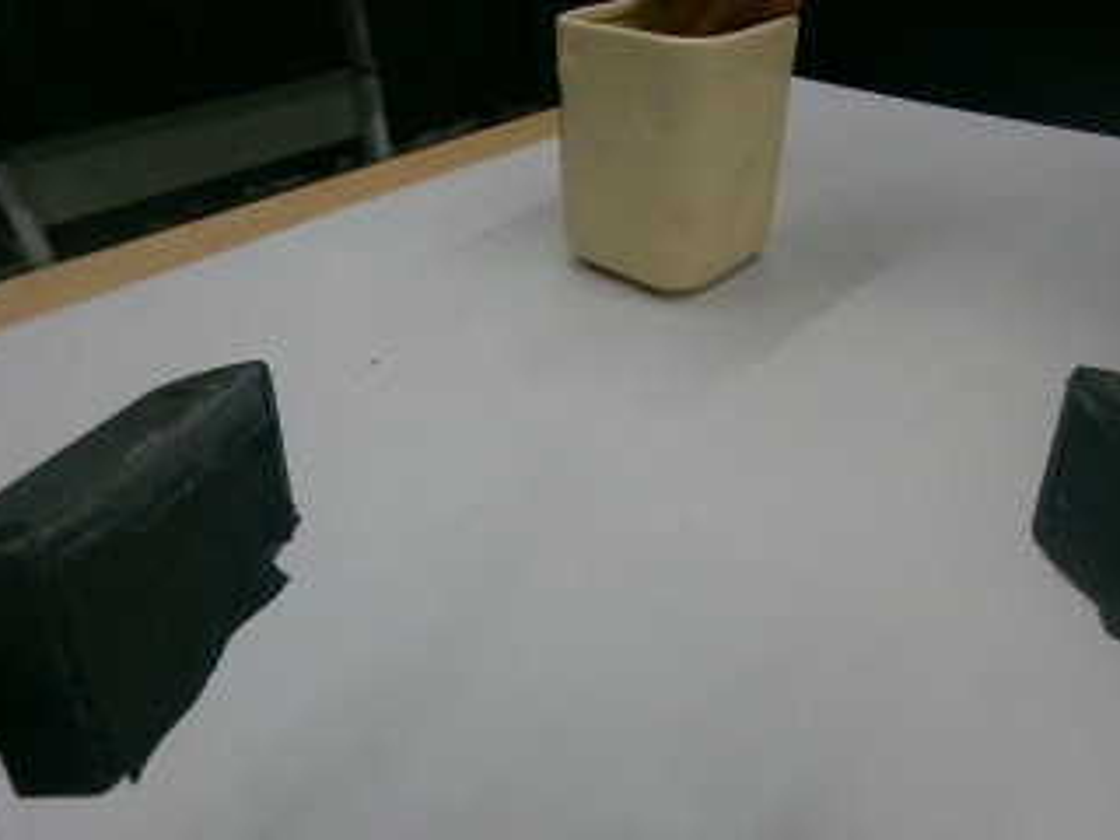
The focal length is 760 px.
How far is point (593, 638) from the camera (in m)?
0.205
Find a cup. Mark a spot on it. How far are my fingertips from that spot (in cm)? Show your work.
Where the fingertips would meet: pixel (677, 433), depth ≈ 11.2 cm
Cup: pixel (677, 148), depth ≈ 30.5 cm
Forward = object depth - fingertip depth = 30.5 - 11.2 = 19.3 cm
Right of the fingertips ≈ 1.7 cm
Down from the fingertips ≈ -11.1 cm
Straight-line distance = √(forward² + right² + down²) = √(19.3² + 1.7² + (-11.1)²) = 22.3 cm
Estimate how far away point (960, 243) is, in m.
0.400
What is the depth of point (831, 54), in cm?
69.4
